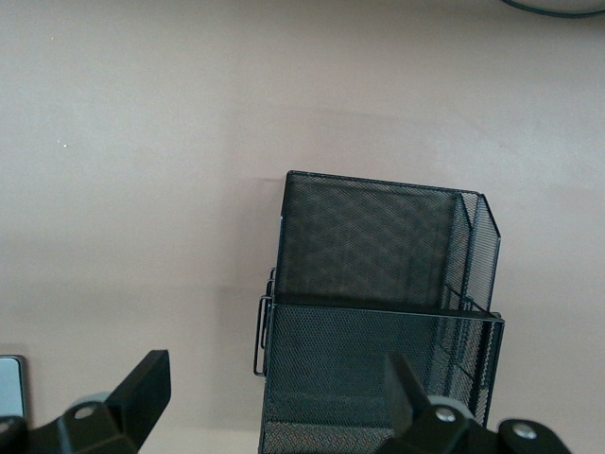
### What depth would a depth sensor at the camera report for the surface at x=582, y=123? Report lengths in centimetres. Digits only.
51.6

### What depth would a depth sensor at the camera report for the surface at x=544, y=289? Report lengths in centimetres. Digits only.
54.4

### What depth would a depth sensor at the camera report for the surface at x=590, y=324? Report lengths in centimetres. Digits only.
55.4

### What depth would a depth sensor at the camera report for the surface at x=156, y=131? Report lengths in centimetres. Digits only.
48.6

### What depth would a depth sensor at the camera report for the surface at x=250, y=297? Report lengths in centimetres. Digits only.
52.1

